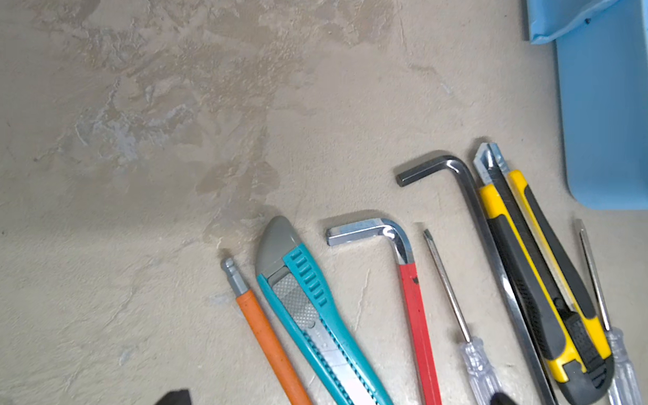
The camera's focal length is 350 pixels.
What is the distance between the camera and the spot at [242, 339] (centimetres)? 21.0
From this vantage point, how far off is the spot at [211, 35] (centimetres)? 21.9
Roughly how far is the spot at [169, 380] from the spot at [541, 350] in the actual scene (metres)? 0.227
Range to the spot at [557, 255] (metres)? 0.213
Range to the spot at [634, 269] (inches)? 9.2
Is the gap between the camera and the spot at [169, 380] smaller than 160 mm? No
